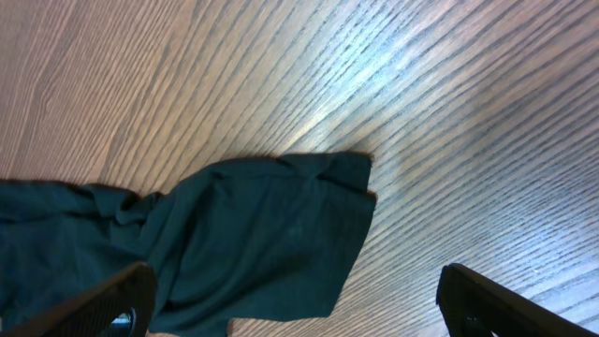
The approach depth from the fingertips to the dark fabric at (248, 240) is about 11.8 centimetres.
The side-to-side move that centers the gripper on the dark fabric is 3.8 centimetres left.
